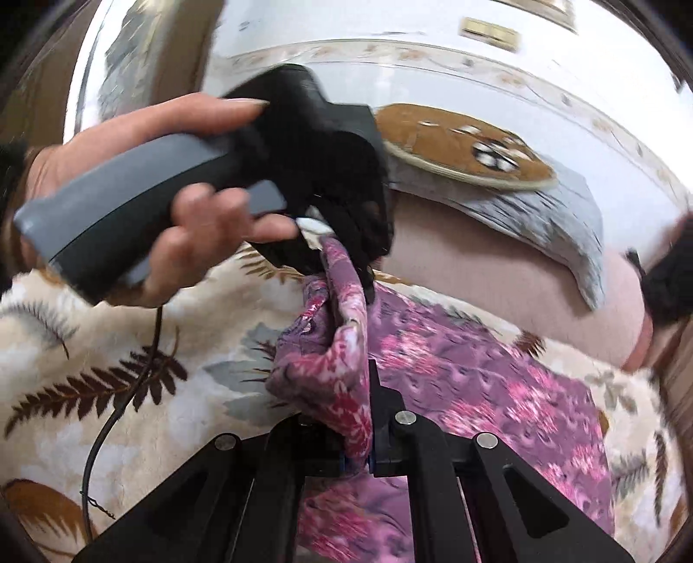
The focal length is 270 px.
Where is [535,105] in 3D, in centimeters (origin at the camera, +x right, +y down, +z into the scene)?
(50.2, -51.9, 45.8)

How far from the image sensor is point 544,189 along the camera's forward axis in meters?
0.336

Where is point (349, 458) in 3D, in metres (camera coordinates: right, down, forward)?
(-0.001, 0.052, 0.074)

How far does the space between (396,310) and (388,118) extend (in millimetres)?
358

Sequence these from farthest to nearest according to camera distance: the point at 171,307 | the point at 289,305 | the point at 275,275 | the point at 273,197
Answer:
the point at 275,275 → the point at 289,305 → the point at 171,307 → the point at 273,197

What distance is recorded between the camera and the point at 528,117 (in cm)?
48.6

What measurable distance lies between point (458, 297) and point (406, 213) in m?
0.183

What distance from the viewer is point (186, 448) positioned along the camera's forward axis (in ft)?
0.455

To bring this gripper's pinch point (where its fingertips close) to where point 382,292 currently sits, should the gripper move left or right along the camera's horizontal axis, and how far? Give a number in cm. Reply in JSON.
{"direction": "right", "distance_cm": 4.2}

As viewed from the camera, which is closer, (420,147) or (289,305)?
(289,305)

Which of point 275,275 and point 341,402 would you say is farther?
point 275,275

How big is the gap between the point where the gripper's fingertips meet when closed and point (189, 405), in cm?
14.6

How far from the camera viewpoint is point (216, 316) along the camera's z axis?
26.3cm

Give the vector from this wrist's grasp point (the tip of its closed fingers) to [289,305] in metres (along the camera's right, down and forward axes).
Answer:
(-0.077, -0.024, 0.187)

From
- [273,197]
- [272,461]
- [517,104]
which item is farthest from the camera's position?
[517,104]

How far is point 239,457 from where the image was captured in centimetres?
6.4

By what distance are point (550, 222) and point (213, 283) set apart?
511mm

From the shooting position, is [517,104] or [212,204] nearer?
[212,204]

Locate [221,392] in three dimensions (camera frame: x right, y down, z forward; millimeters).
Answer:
(-108, 81, 191)

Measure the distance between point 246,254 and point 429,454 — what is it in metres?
0.396

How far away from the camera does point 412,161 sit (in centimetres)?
36.5

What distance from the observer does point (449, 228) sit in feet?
1.465

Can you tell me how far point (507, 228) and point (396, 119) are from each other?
0.279m

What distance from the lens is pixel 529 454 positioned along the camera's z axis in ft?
0.608

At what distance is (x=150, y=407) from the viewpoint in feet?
0.500

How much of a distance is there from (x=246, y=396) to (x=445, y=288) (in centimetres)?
39.6

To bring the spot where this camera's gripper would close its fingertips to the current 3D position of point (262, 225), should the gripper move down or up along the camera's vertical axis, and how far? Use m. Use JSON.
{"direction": "up", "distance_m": 0.067}
